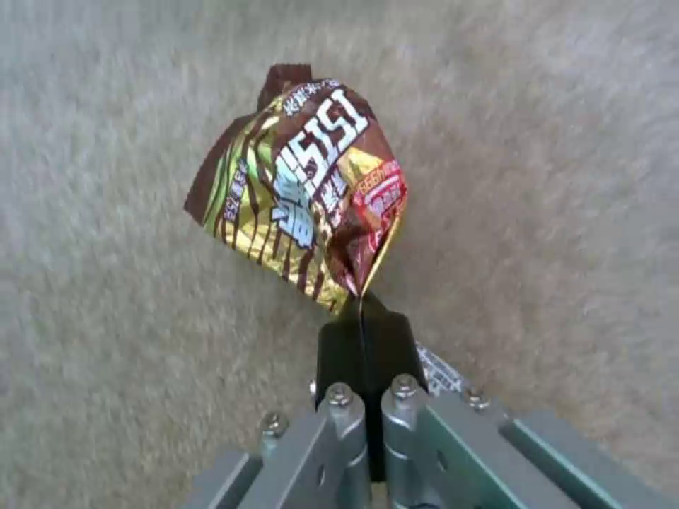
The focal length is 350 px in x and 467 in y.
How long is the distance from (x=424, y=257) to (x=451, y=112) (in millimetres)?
67

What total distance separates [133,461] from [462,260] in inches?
6.30

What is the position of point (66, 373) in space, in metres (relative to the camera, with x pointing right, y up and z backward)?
(-0.120, -0.041, -0.151)

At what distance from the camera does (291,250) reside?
12.5 cm

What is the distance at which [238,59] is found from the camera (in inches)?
7.77

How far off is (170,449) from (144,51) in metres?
0.16

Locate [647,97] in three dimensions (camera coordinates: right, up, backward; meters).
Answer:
(0.176, 0.066, -0.197)

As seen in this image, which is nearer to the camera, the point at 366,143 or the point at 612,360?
the point at 366,143

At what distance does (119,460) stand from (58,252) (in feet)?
0.27

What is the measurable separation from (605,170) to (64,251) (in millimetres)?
277

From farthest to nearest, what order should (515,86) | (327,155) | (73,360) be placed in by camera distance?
(515,86), (73,360), (327,155)

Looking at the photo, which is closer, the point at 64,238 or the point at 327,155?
the point at 327,155

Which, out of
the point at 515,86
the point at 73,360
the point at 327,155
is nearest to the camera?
the point at 327,155

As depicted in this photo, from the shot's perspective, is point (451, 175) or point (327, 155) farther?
point (451, 175)

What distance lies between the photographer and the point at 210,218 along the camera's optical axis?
5.05 inches

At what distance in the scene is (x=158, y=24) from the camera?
0.665 ft

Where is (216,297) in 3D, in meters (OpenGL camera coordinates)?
(-0.058, -0.016, -0.163)

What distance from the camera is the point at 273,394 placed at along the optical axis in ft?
0.49

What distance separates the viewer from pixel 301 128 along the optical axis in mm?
118

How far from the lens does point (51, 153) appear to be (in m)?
0.18

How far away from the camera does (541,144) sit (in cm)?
18.7

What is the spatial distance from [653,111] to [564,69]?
5.1 centimetres

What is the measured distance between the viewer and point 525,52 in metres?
0.20
